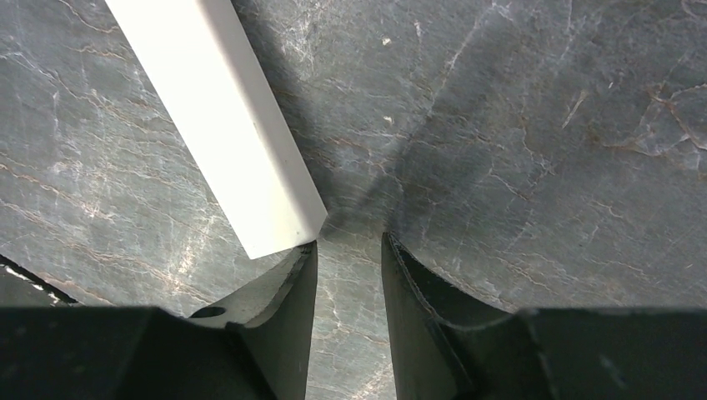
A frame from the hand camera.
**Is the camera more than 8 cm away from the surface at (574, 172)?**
Yep.

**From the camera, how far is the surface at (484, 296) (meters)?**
0.155 m.

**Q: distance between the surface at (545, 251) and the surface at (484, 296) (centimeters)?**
3.2 cm.

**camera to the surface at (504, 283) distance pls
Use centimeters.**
15.0 cm.

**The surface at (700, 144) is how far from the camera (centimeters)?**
11.4 cm.

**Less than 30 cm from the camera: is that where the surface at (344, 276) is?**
Yep.

